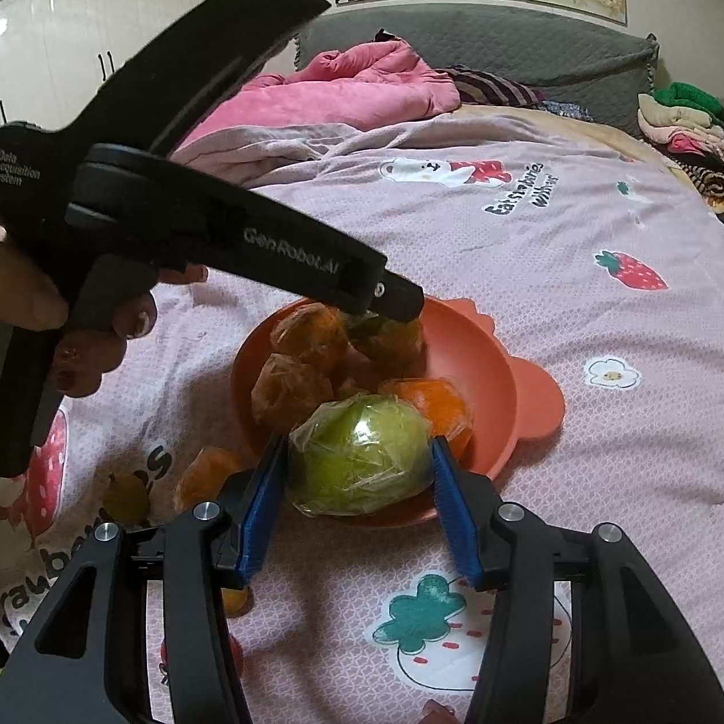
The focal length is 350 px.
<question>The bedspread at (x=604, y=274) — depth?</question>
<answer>0.222 metres.</answer>
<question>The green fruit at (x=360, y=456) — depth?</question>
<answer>0.097 metres.</answer>
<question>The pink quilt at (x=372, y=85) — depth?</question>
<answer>0.614 metres.</answer>
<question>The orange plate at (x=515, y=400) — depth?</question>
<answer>0.139 metres.</answer>
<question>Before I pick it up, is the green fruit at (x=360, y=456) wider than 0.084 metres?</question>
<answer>No.</answer>
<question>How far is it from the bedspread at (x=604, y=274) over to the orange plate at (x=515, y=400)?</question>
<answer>0.175 metres.</answer>
